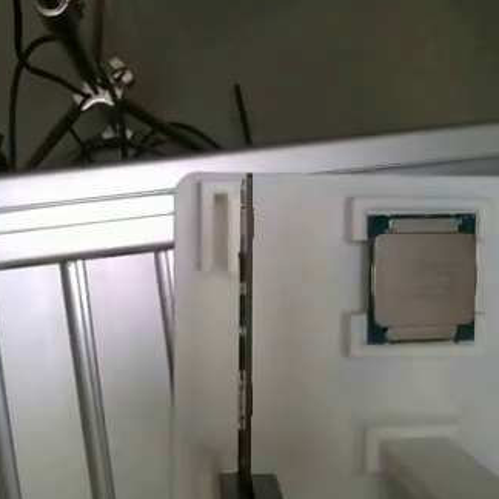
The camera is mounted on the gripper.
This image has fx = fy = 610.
| the processor chip at (424, 254) width across | 4.4 cm |
